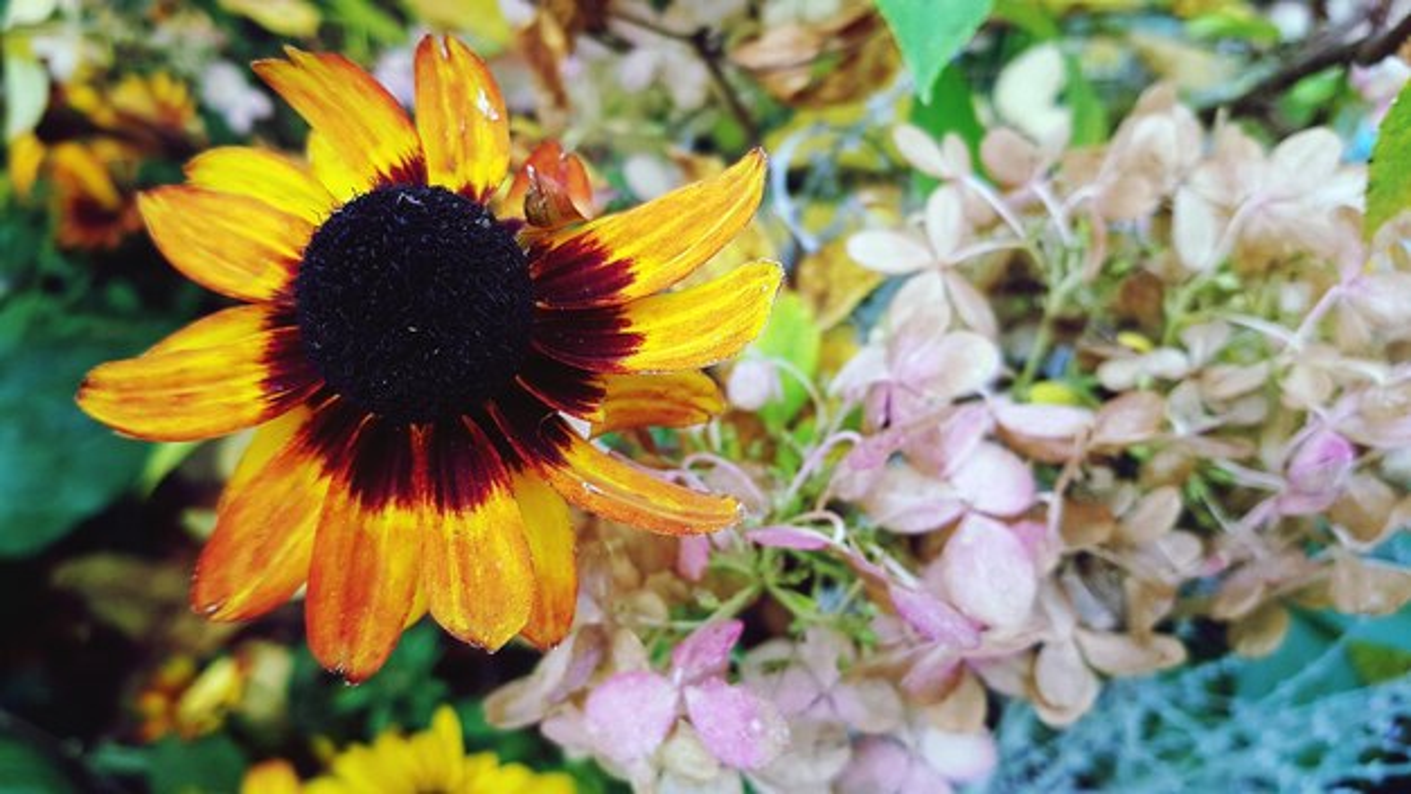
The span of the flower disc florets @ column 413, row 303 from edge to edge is 26 mm.
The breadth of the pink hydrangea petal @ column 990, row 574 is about 10 mm.
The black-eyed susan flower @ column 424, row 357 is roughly 75 mm across.
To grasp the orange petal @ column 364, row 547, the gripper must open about 12 mm.
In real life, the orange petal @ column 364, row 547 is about 29 mm long.
